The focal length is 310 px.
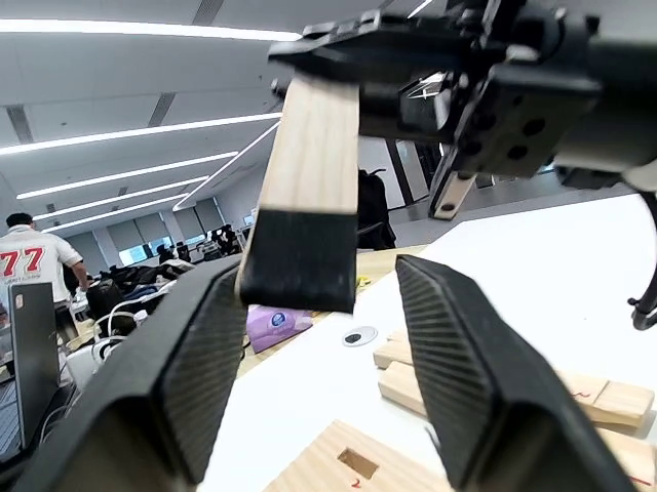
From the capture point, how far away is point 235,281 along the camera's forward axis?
3.22 inches

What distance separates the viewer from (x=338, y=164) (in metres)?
0.103

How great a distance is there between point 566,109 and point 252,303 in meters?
0.124

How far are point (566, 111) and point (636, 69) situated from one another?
0.105ft

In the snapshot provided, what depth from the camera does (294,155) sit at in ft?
0.341

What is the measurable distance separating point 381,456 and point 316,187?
23.4 cm

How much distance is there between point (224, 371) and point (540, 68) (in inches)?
5.59

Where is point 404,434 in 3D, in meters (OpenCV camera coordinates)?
(0.073, 0.167, 0.287)

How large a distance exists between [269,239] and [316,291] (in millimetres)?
20

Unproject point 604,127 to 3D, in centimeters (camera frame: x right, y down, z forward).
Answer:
(10.8, -4.9, 12.0)

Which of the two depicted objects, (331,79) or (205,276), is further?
(331,79)

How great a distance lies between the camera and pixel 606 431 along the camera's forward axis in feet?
0.696

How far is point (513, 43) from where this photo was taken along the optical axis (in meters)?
0.122

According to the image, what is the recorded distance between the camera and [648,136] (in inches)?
4.69

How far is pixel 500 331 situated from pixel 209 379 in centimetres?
5.9

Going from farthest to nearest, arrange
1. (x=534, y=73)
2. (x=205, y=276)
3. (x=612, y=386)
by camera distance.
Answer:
(x=612, y=386) → (x=534, y=73) → (x=205, y=276)

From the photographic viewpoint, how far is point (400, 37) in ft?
0.411

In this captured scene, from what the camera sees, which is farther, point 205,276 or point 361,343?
point 361,343

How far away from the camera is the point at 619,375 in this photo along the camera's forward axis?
26.2 centimetres

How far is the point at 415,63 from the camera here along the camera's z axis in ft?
0.422

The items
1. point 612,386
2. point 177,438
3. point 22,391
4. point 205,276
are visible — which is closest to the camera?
point 177,438

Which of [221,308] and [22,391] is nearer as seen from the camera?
[221,308]

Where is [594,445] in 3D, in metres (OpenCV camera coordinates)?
(0.037, 0.026, 0.042)
